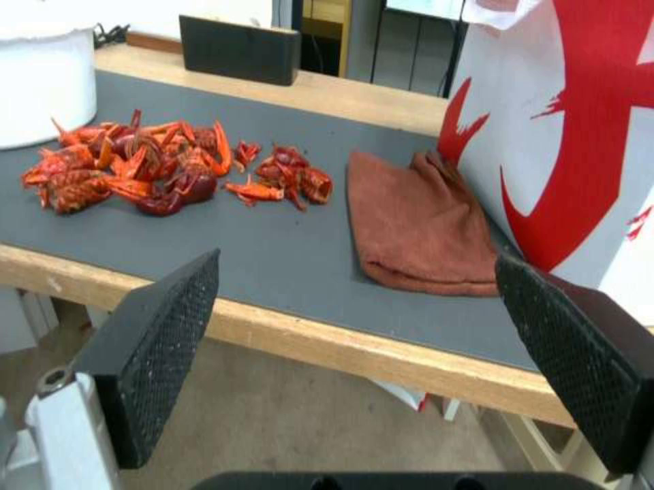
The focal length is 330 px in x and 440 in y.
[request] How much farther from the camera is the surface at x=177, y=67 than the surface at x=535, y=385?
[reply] Approx. 479 millimetres
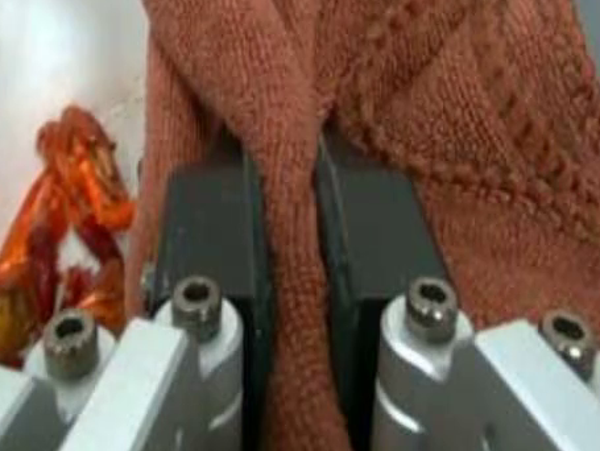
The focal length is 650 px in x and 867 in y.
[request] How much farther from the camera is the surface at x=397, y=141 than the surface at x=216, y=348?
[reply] Approx. 58 millimetres
